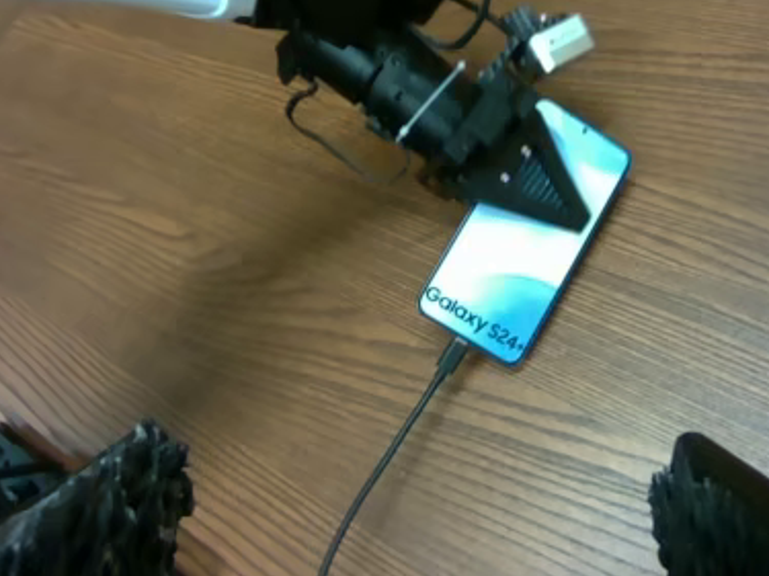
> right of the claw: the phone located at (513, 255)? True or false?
True.
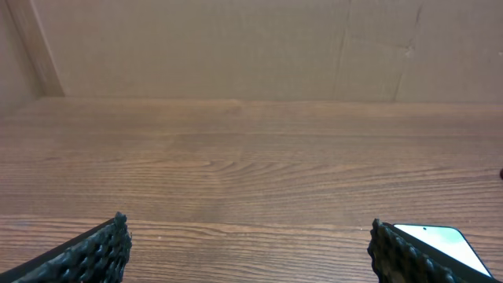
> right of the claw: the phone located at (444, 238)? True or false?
True.
